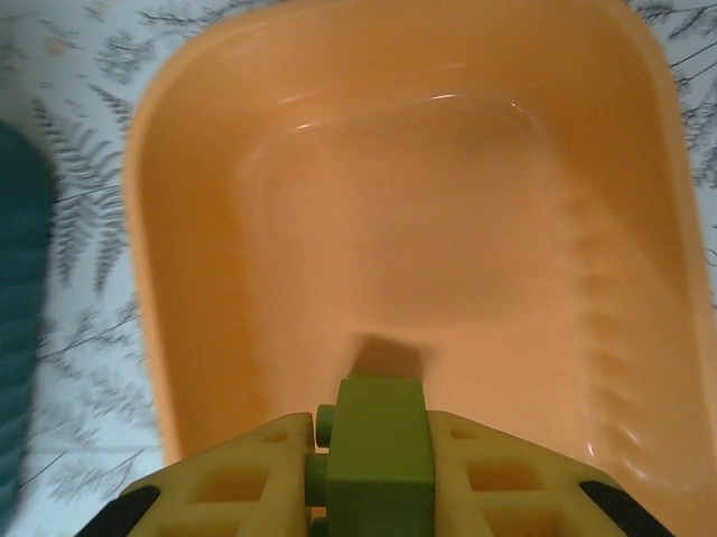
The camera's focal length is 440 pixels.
Which has the larger depth value, the light green lego seen at (380, 442) or the orange container seen at (448, 224)?
The orange container.
Depth to the surface at (483, 250), please.
186 millimeters.
How far are the orange container seen at (448, 224) and the surface at (486, 394) from each other?
75 millimeters.
What's the distance to the surface at (413, 116) from the camera position?
185 millimeters.
distance from camera to the surface at (110, 195)?
206 millimeters.
Distance of the surface at (374, 251) from the lens?
191 millimeters.
Where along the depth axis is the surface at (556, 430), counting from the camera?
184 millimeters.
